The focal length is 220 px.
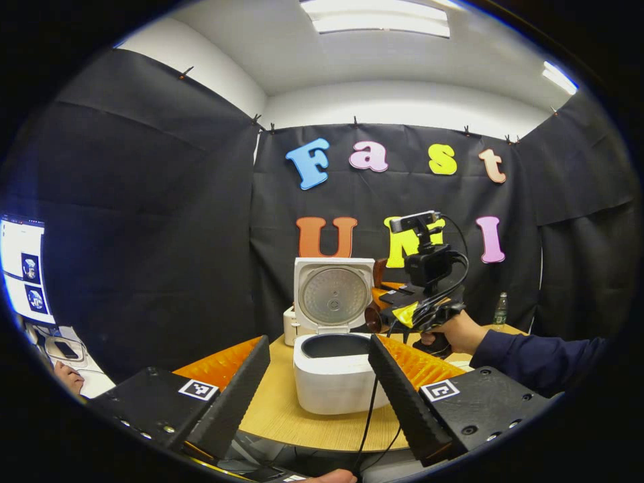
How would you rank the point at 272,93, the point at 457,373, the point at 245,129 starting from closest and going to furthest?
1. the point at 457,373
2. the point at 245,129
3. the point at 272,93

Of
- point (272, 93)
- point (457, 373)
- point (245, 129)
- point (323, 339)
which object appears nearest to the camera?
point (457, 373)

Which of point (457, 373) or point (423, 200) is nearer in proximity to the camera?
point (457, 373)

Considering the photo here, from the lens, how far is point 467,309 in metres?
0.85

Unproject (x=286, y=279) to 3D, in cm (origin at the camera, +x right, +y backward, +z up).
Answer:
(-17.3, -100.5, -20.6)

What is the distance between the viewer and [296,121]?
156.2 cm

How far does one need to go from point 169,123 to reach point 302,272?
847 millimetres

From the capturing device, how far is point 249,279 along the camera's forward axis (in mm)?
1013

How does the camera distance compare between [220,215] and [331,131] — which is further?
[331,131]

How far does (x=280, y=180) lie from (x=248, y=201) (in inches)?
8.57

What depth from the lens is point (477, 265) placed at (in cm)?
86.9

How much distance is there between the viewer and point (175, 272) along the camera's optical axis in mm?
655

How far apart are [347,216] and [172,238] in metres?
0.80

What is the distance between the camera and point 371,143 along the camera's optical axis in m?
1.07

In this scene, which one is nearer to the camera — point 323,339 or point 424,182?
point 323,339

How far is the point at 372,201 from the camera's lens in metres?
1.04

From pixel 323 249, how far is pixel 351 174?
0.47 meters

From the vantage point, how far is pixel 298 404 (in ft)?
1.20

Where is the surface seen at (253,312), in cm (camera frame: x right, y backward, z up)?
(-35.2, -99.6, -40.6)

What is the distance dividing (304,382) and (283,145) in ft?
4.15

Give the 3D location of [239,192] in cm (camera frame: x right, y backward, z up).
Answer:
(-41.3, -98.7, 27.5)

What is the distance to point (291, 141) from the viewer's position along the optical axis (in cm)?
113.6

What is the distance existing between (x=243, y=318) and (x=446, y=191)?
126.9 centimetres
